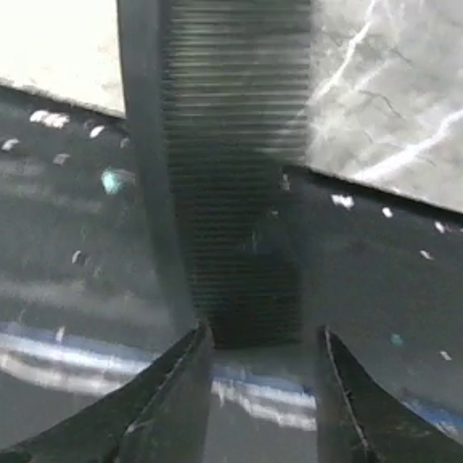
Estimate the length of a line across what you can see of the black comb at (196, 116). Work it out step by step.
True size ~ 3.6 cm
Edges: (127, 116), (306, 116)
Size in the image = 306 - 127 = 179 px
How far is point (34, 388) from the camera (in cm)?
16.6
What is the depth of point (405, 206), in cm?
14.5
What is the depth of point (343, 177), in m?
0.139
